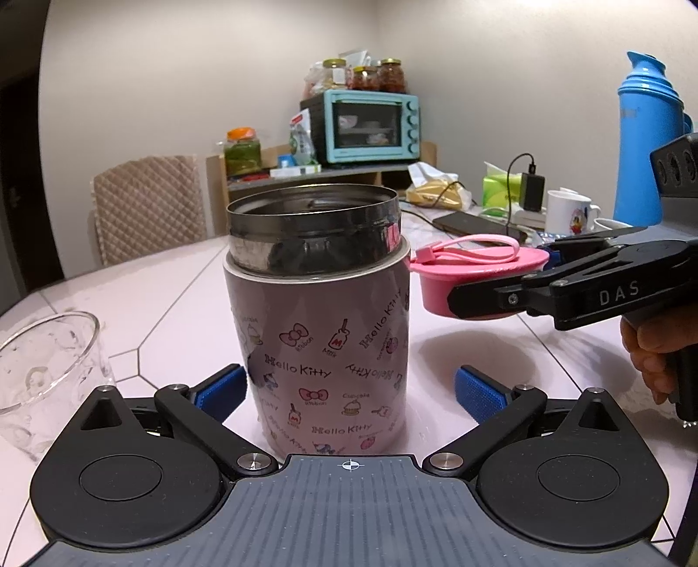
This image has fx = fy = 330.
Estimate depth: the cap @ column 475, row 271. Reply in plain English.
From the viewpoint of this photo, the cap @ column 475, row 271 is 6.3 inches away.

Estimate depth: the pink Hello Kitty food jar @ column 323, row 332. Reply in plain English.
From the viewpoint of this photo, the pink Hello Kitty food jar @ column 323, row 332 is 4.7 inches away.

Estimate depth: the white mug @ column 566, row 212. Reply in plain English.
From the viewpoint of this photo, the white mug @ column 566, row 212 is 16.8 inches away.

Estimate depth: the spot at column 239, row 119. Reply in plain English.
From the viewpoint of this photo, the spot at column 239, row 119 is 45.7 inches away.

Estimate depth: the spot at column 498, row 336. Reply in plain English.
From the viewpoint of this photo, the spot at column 498, row 336 is 10.0 inches away.

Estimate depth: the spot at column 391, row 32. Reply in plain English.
From the viewpoint of this photo, the spot at column 391, row 32 is 47.1 inches away.

